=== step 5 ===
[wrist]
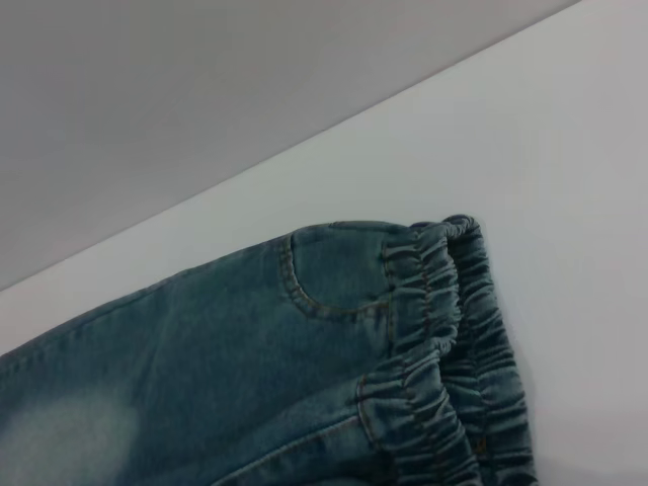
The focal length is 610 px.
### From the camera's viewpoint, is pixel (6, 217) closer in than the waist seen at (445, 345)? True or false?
false

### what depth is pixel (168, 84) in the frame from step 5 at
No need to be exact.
In camera coordinates, pixel (168, 84) in the frame from step 5 has a depth of 0.41 m.

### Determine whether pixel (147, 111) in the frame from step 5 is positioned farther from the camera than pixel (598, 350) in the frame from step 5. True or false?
true

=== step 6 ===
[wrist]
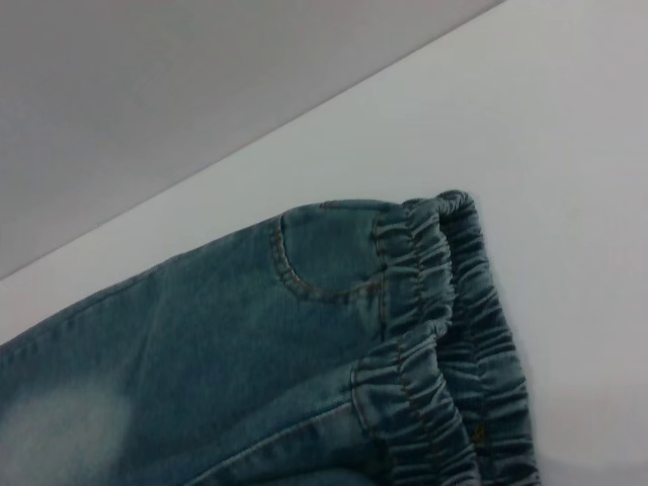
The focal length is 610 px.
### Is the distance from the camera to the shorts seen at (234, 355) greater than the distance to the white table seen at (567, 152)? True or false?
true

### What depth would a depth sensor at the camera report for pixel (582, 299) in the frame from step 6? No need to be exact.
In camera coordinates, pixel (582, 299) in the frame from step 6 has a depth of 0.28 m.

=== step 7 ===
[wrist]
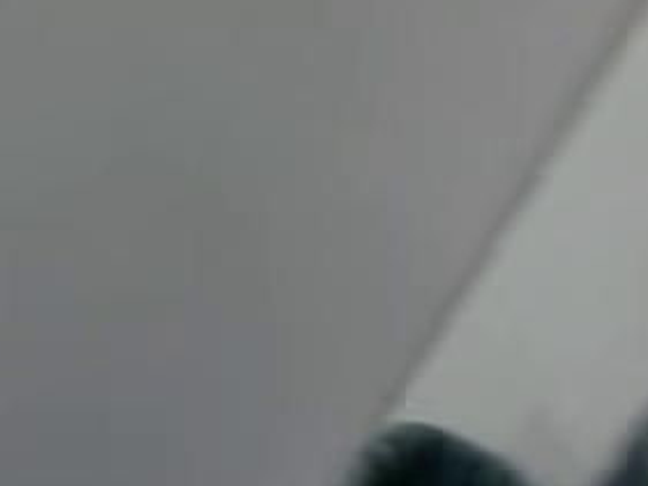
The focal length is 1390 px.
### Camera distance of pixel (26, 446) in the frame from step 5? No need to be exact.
The distance from the camera to pixel (26, 446) in the frame from step 5 is 0.48 m.

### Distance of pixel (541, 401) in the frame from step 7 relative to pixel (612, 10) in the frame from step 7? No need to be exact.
Pixel (612, 10) in the frame from step 7 and pixel (541, 401) in the frame from step 7 are 0.11 m apart.

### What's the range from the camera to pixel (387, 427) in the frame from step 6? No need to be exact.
The camera is separated from pixel (387, 427) in the frame from step 6 by 0.28 m.

